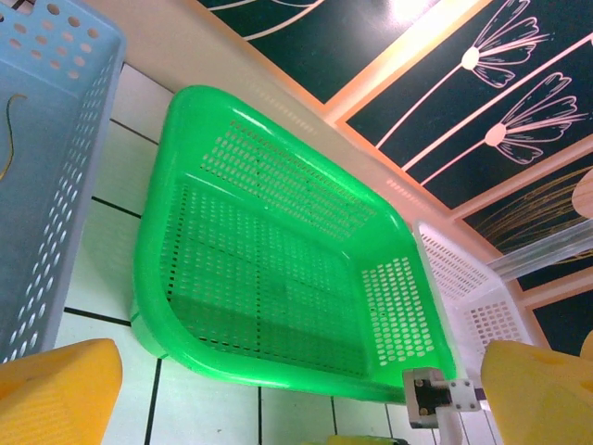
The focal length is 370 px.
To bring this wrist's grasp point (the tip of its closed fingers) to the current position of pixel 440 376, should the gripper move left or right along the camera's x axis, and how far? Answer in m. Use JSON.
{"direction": "right", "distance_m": 0.106}

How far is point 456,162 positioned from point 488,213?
17.8 centimetres

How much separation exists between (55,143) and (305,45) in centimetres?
28.0

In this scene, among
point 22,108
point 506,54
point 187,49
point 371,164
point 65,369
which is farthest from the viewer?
point 371,164

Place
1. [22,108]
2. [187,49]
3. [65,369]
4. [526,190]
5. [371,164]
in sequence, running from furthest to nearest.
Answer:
[526,190] → [371,164] → [187,49] → [22,108] → [65,369]

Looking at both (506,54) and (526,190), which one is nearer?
(506,54)

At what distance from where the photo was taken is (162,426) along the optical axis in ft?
0.860

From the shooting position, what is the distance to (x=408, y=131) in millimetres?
530

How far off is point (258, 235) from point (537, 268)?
0.689 metres

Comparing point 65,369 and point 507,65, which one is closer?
point 65,369

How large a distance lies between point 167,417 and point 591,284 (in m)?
0.826

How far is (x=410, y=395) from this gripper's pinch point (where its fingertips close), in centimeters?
21.4

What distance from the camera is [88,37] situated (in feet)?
0.990

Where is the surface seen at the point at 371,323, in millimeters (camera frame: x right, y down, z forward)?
(101, 131, 486)

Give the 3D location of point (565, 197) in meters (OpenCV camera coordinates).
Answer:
(0.506, -0.050, 0.677)

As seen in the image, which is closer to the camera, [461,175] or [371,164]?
[371,164]

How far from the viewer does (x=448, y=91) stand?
0.482 metres

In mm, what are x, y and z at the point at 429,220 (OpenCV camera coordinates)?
(257, -8, 698)

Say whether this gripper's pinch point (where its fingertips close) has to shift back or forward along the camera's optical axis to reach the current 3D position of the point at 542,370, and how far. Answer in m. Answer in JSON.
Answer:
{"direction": "back", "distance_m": 0.020}

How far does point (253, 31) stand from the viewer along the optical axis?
40.6cm

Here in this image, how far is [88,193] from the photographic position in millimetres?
218

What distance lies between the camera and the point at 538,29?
0.424 metres

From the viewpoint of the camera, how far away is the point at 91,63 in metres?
0.317

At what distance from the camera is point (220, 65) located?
16.99 inches

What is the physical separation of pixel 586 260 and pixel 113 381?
921 mm

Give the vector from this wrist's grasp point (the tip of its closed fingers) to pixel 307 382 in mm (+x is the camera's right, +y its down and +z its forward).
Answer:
(7, 73, 155)

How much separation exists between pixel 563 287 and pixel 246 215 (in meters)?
0.713
